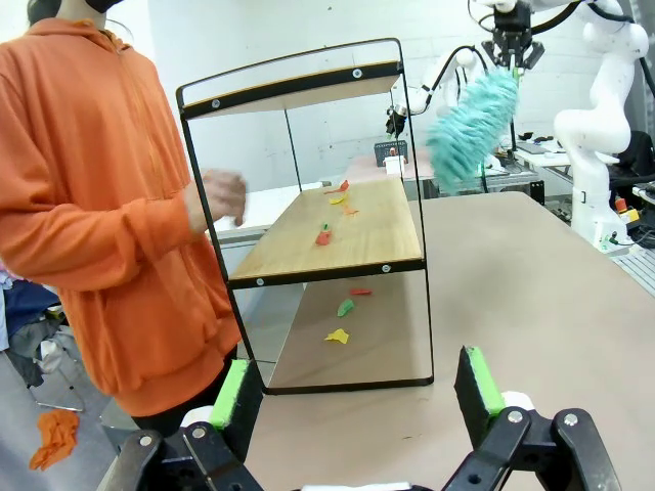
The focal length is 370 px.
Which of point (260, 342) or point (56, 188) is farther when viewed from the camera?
point (260, 342)

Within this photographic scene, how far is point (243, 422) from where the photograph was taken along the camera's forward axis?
0.114 m

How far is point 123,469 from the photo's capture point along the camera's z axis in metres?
0.075

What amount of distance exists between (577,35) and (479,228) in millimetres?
3861

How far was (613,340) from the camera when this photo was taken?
378mm

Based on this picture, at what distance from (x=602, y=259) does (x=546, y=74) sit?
3.577 meters

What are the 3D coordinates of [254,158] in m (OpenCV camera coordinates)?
(-0.618, -0.780, 3.000)

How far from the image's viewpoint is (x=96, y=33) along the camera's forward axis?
42.3cm

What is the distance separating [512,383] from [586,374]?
0.097 metres

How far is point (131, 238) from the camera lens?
398mm

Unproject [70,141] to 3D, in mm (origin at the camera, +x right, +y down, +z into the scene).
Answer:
(-333, -141, 382)

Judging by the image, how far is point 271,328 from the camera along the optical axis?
0.587 m

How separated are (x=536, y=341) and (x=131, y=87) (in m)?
0.703

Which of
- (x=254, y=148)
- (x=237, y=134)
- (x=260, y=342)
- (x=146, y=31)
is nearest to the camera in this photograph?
(x=260, y=342)

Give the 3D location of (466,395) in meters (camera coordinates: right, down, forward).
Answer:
(0.049, 0.051, 0.119)

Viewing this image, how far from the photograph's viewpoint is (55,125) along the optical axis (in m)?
0.360

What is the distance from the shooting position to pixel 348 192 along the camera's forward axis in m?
0.641

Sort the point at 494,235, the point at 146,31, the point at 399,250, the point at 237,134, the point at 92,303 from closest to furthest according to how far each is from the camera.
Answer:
the point at 399,250 → the point at 92,303 → the point at 494,235 → the point at 146,31 → the point at 237,134

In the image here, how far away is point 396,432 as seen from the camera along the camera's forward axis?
1.126 ft

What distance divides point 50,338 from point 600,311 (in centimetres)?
219.5

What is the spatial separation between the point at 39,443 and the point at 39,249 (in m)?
1.829

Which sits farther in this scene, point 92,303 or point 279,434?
point 92,303

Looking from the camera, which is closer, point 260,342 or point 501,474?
point 501,474
